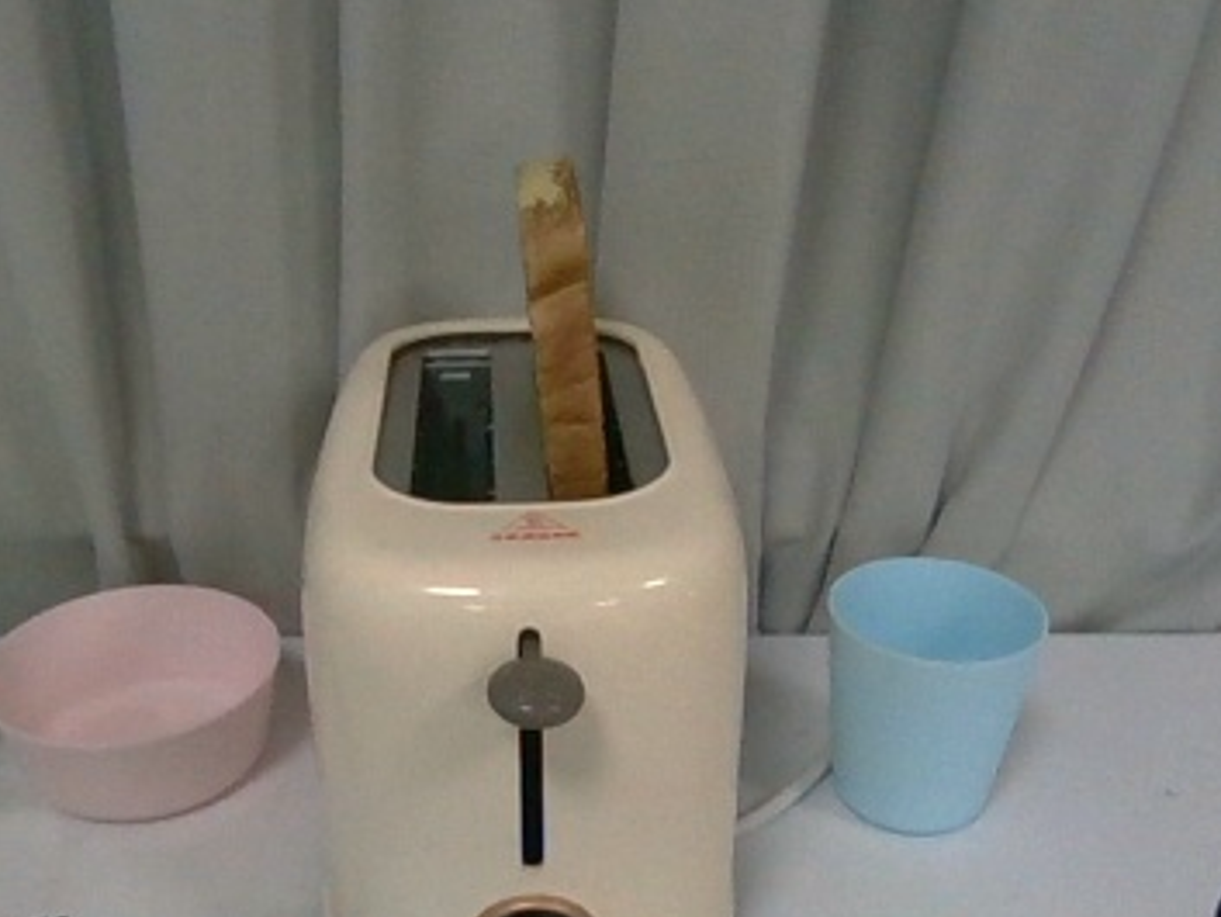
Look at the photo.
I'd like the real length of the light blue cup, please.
4 inches
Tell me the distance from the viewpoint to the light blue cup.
19 inches
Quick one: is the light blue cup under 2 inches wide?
No
